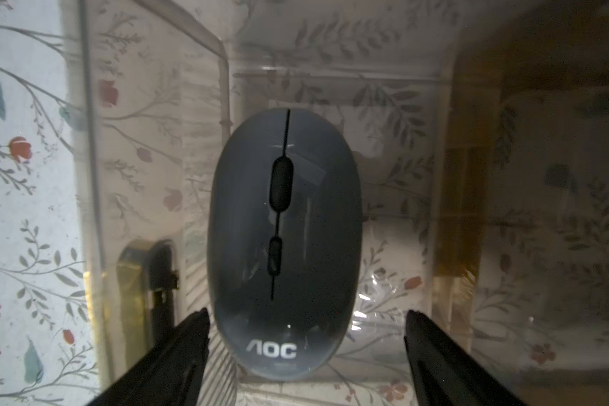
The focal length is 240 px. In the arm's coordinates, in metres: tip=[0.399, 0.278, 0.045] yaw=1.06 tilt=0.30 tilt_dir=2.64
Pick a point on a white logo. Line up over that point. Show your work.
White logo: at (268, 349)
Where the gripper would land: (310, 325)
Offset right in the picture ~ -0.014 m
Offset up in the picture ~ 0.005 m, ignoring height (the point only appears below the landing spot because of the viewpoint)
Picture right, in the arm's axes = (cos(yaw), sin(yaw)) = (cos(1.06), sin(1.06)) = (0.489, 0.872)
Picture up, in the arm's axes = (-sin(yaw), cos(yaw)) = (-0.872, 0.489)
Move = offset right * picture right + offset up * picture up = -0.014 * (0.489, 0.872) + 0.005 * (-0.872, 0.489) = (-0.011, -0.010) m
Target = tip + move = (0.399, 0.278) + (-0.011, -0.010) = (0.388, 0.268) m
Distance to move = sqrt((-0.011)**2 + (-0.010)**2) = 0.015 m
Lined up before moving (within 0.02 m)? 0.015 < 0.02, so yes
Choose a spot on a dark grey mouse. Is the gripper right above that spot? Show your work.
Dark grey mouse: at (287, 341)
Where the gripper would land: (310, 325)
Offset right in the picture ~ -0.008 m
Offset up in the picture ~ 0.006 m, ignoring height (the point only appears below the landing spot because of the viewpoint)
Picture right, in the arm's axes = (cos(yaw), sin(yaw)) = (cos(1.06), sin(1.06)) = (0.489, 0.872)
Picture up, in the arm's axes = (-sin(yaw), cos(yaw)) = (-0.872, 0.489)
Move = offset right * picture right + offset up * picture up = -0.008 * (0.489, 0.872) + 0.006 * (-0.872, 0.489) = (-0.009, -0.004) m
Target = tip + move = (0.399, 0.278) + (-0.009, -0.004) = (0.390, 0.274) m
Distance to move = sqrt((-0.009)**2 + (-0.004)**2) = 0.010 m
Lined up (within 0.02 m)? 0.010 < 0.02, so yes
